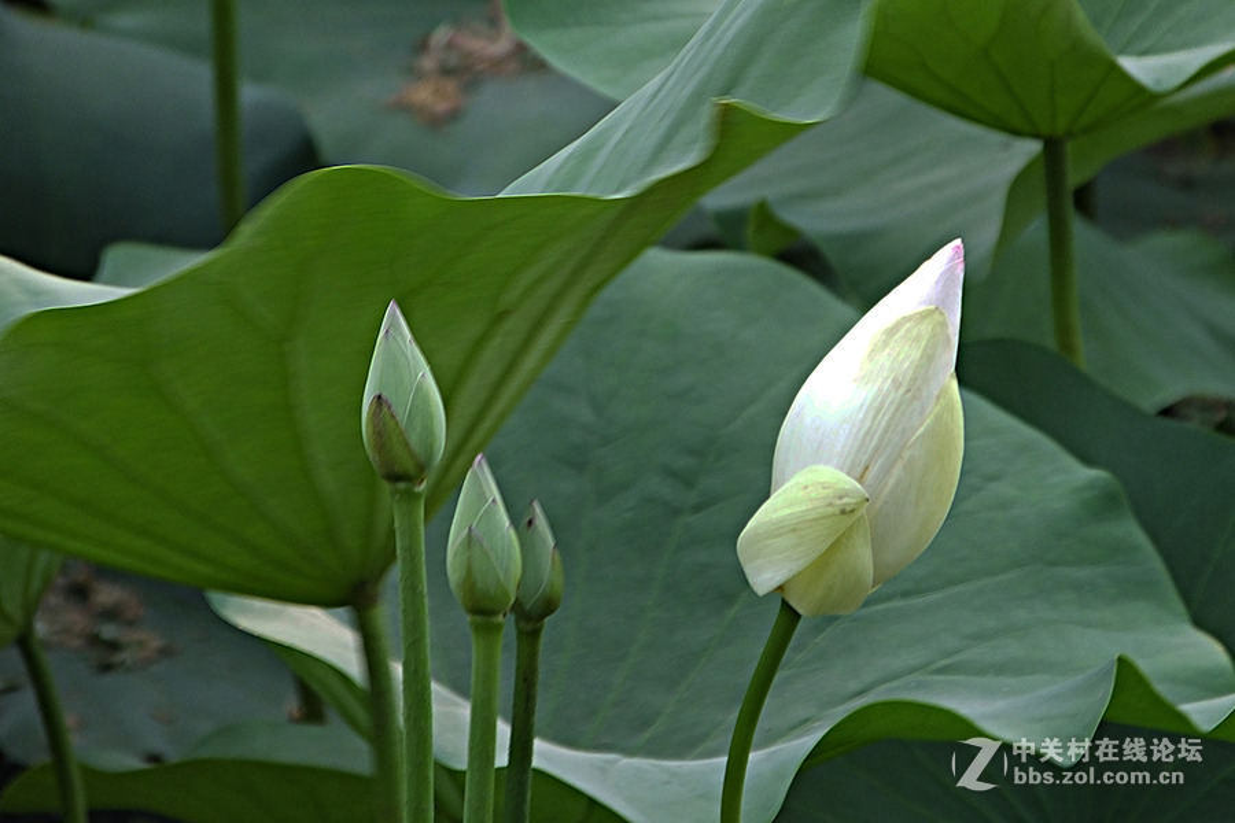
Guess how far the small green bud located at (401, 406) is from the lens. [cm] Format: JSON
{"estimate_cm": 60.5}
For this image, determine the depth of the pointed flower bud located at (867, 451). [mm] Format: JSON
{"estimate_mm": 616}
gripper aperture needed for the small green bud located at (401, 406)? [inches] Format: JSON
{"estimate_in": 0.9}
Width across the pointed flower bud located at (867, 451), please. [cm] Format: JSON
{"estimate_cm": 5.6}
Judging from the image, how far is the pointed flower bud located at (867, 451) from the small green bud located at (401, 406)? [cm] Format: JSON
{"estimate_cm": 14.0}
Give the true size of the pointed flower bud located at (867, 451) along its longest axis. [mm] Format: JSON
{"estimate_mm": 122}
